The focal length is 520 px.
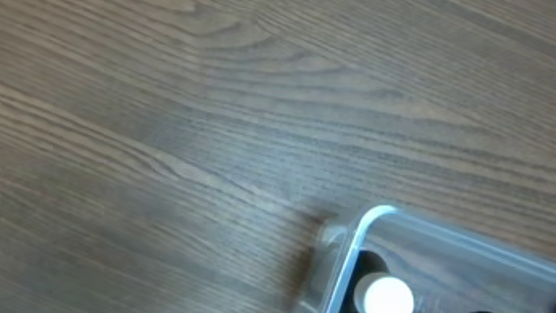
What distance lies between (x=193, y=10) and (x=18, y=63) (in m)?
0.144

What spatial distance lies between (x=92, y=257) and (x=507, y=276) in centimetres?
33.7

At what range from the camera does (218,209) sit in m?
0.408

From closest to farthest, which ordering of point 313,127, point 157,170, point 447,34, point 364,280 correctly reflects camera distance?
point 364,280, point 157,170, point 313,127, point 447,34

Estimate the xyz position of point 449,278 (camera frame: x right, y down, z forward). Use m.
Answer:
(0.137, 0.099, 0.445)

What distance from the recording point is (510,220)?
0.461 metres

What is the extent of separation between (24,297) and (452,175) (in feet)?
1.161

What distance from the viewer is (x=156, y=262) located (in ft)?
1.293

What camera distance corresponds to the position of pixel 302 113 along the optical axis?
1.405 feet

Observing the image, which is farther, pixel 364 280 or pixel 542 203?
pixel 542 203

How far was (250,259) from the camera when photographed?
41.1cm

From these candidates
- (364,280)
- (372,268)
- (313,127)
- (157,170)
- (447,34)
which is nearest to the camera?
(364,280)

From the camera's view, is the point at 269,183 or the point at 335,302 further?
the point at 269,183

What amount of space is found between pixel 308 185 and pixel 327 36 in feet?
0.408

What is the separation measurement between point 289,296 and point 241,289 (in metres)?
0.039

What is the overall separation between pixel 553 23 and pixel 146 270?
0.407 metres

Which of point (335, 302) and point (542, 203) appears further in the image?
point (542, 203)

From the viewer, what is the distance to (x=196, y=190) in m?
0.405

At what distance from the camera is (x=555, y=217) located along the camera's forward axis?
47.1 centimetres

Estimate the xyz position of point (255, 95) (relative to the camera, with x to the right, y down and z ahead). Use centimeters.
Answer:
(-1.9, -4.9, 42.1)

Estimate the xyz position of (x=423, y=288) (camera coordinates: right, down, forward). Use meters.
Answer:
(0.115, 0.106, 0.440)

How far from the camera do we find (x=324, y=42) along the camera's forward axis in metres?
0.437

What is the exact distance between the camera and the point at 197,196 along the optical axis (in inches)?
15.93
